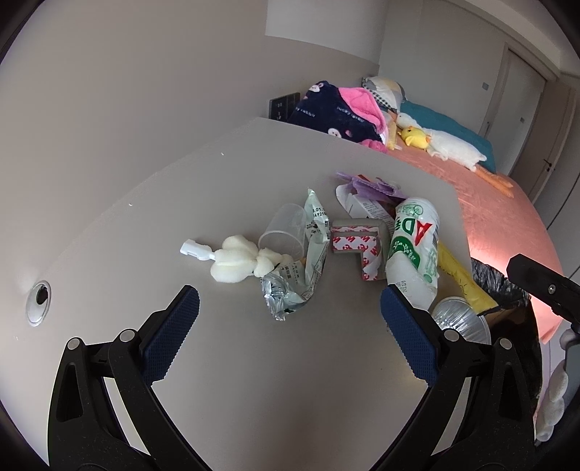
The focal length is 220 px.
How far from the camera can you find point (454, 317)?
0.551 ft

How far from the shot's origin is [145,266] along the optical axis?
197 millimetres

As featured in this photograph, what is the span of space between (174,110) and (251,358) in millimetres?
355

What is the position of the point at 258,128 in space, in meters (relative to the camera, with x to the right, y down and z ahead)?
(-0.072, -0.226, 0.454)

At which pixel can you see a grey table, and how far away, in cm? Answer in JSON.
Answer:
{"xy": [225, 188], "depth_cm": 29.4}

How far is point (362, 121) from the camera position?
550mm

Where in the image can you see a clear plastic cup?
(286, 232)

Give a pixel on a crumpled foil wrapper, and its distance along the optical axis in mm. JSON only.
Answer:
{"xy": [301, 275], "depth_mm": 179}

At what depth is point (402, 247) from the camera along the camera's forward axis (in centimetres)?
16.0

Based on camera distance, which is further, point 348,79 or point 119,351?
point 348,79

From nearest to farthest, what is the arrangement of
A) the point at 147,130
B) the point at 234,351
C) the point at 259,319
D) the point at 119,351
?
the point at 119,351
the point at 234,351
the point at 259,319
the point at 147,130

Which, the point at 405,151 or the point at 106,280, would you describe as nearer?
the point at 106,280

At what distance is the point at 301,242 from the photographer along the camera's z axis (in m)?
0.211

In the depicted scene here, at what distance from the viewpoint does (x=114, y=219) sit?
0.233 metres

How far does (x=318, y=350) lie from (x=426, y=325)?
0.383ft

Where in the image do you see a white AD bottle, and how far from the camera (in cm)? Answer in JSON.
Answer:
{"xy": [413, 246], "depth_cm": 16.9}

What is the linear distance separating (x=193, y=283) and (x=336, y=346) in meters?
0.141

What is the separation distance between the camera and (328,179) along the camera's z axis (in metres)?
0.334

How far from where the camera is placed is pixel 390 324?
0.092 meters

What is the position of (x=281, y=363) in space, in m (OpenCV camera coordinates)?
(-0.008, 0.104, 0.154)

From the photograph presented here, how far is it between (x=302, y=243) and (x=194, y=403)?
171 mm
